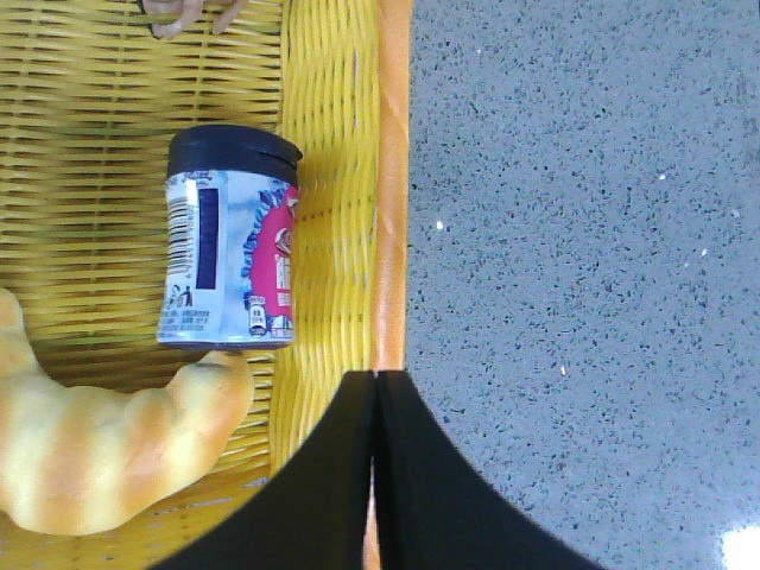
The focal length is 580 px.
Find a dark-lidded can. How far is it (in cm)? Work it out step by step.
Position in the image: (230, 172)
Endpoints: (225, 348), (233, 125)
Apparent size = sqrt((233 - 225)^2 + (348 - 125)^2) = 223 px
Physical size ≈ 7.9 cm
Distance from the camera = focal length * physical size / apparent size = 580 * 7.9 / 223 = 20.5 cm
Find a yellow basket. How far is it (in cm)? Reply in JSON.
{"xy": [96, 94], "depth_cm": 24.1}
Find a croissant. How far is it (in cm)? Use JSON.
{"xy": [90, 454], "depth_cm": 19.4}
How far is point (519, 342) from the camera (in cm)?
28.3
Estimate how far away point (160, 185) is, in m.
0.246
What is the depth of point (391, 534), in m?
0.076
